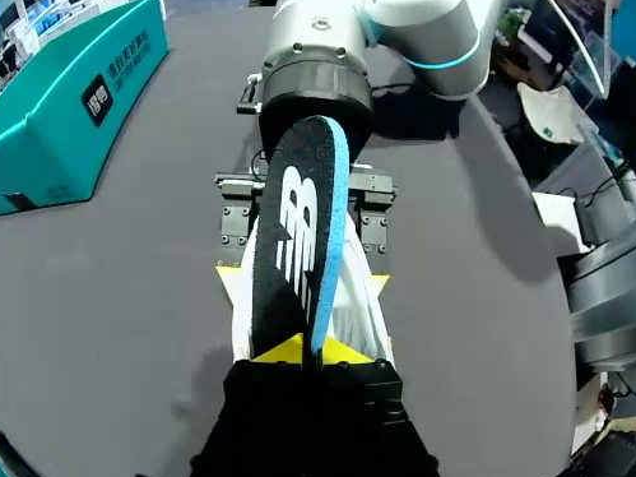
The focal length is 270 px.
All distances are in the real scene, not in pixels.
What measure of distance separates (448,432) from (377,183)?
0.235m

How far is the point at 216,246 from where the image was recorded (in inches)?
9.38

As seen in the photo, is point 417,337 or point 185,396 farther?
point 417,337

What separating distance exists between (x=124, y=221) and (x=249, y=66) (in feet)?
1.001

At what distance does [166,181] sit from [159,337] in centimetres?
16.5

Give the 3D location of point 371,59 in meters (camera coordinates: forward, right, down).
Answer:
(0.411, 0.097, -0.329)

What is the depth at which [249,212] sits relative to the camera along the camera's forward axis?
0.618 ft

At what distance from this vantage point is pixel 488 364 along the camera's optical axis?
0.211 meters

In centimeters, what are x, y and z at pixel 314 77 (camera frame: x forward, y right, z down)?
(12.3, -0.2, -8.4)

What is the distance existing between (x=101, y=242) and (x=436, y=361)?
0.360 meters

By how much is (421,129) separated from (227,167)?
26.1cm

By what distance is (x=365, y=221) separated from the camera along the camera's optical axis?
193mm

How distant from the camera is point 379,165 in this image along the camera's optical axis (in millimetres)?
298

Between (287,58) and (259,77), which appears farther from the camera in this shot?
(259,77)

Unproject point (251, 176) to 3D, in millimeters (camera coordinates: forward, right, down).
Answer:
(190, -49, -45)

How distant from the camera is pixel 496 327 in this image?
0.229 metres

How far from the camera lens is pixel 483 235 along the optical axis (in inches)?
10.78

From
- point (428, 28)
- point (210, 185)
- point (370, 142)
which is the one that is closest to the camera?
point (428, 28)

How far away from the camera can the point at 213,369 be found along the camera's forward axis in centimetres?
19.3

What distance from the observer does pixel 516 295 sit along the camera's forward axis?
24.6 cm

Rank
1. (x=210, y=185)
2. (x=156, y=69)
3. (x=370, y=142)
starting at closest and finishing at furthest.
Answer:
(x=210, y=185)
(x=370, y=142)
(x=156, y=69)

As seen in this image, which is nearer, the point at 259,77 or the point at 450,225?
the point at 259,77

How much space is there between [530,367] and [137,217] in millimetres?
468
